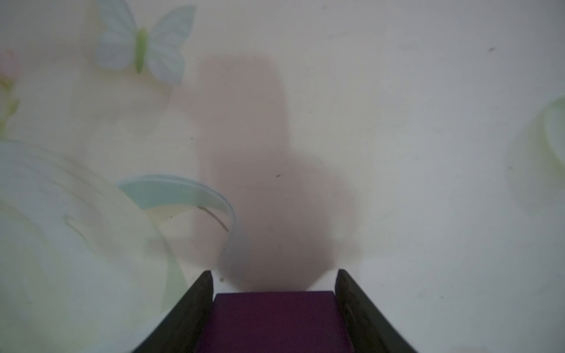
[request] What is the depth value of the purple triangle at column 275, row 320?
(1) 0.14 m
(2) 0.08 m
[reply] (2) 0.08 m
